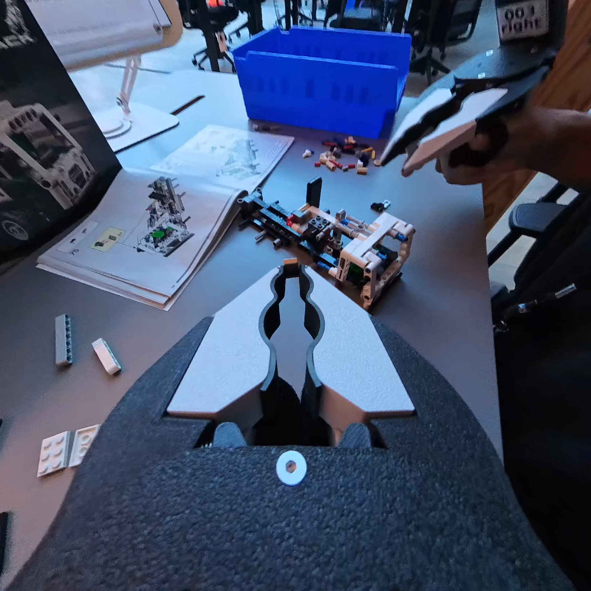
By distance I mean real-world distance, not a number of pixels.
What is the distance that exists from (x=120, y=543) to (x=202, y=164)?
1.485 ft

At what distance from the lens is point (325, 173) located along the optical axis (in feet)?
1.279

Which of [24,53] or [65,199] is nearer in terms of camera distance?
[24,53]

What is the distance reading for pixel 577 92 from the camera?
0.564 m

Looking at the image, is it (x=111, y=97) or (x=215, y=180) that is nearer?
(x=215, y=180)

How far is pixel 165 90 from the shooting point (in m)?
0.595

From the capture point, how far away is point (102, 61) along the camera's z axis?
1.126 ft

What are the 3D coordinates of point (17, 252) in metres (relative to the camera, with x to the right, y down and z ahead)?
(-0.314, -0.048, 0.280)

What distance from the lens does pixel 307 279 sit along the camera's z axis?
12.2 cm

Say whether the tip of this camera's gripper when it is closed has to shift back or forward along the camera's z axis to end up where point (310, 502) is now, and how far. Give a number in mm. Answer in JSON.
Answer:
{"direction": "back", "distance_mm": 108}

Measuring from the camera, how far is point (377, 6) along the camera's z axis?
7.783 ft

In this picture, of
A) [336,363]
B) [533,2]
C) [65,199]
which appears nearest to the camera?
[336,363]

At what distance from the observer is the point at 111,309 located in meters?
0.250

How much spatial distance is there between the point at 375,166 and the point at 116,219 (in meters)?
0.384

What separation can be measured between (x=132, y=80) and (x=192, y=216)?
0.358 meters

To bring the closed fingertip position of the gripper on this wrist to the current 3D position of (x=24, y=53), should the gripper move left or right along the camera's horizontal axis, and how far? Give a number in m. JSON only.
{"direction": "left", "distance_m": 0.258}

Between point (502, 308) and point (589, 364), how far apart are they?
0.354 ft

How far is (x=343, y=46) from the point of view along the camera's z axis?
0.513 meters

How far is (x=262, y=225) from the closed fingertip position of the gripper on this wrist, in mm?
180

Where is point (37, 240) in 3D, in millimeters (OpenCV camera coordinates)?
(-305, -65, 293)

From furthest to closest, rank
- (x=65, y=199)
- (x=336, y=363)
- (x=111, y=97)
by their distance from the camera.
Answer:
(x=111, y=97) > (x=65, y=199) > (x=336, y=363)

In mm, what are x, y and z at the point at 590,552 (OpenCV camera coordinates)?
(171, 149, 144)

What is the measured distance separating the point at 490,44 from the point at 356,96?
4.969 meters

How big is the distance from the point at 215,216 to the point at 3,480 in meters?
0.281

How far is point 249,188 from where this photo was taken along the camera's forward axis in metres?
0.356

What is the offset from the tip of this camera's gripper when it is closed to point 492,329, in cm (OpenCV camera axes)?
(20.3, 4.9, 10.2)

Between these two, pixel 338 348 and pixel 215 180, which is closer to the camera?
pixel 338 348
